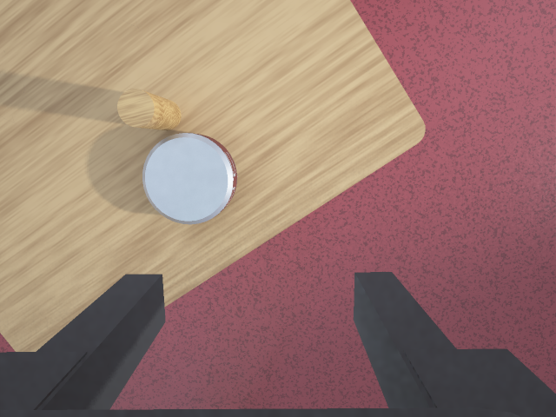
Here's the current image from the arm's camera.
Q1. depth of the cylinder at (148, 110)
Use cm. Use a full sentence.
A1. Seen from the camera, the cylinder at (148, 110) lies at a depth of 30.4 cm.

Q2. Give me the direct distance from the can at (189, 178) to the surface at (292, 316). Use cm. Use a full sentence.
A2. The vector from the can at (189, 178) to the surface at (292, 316) has a length of 18.1 cm.

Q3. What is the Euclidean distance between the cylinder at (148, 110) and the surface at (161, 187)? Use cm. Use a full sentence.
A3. In the real scene, the cylinder at (148, 110) and the surface at (161, 187) are separated by 7.6 cm, point to point.

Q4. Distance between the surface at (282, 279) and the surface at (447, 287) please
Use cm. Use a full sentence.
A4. Measured in 3D, the distance from the surface at (282, 279) to the surface at (447, 287) is 17.0 cm.

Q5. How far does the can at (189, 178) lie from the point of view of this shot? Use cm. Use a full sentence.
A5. In camera coordinates, the can at (189, 178) has a depth of 35.0 cm.

